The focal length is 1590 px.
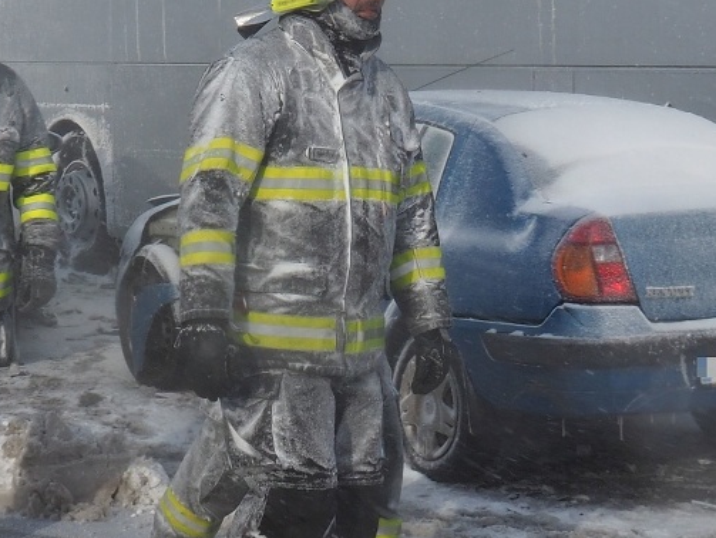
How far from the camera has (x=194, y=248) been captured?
3.82 m

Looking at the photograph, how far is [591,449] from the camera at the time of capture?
7365mm

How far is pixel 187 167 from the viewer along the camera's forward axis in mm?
3935

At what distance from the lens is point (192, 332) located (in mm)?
3751

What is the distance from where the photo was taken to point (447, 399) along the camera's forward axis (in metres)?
6.71

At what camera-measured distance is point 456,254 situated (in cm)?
654

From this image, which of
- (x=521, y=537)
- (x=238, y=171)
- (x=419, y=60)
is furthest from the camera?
(x=419, y=60)

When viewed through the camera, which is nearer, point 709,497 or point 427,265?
point 427,265

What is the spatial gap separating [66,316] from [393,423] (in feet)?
23.1

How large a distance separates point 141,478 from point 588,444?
80.2 inches

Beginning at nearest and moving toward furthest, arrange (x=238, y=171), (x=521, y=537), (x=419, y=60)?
(x=238, y=171) → (x=521, y=537) → (x=419, y=60)

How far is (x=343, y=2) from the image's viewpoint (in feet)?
13.2

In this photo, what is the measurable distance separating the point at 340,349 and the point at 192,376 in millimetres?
411

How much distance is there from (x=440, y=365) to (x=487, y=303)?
200 centimetres

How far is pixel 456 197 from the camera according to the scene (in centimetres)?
670

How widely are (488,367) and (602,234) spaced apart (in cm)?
72

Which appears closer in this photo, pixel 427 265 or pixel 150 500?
pixel 427 265

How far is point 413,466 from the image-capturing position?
685 cm

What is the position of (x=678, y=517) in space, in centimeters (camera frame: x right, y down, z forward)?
(125, 97, 631)

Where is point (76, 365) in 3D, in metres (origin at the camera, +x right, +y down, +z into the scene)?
(-1.64, 0.56, 9.20)

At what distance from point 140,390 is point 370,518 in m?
4.46

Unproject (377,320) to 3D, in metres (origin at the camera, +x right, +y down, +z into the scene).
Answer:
(0.05, 0.13, 4.12)

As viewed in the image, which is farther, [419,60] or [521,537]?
[419,60]
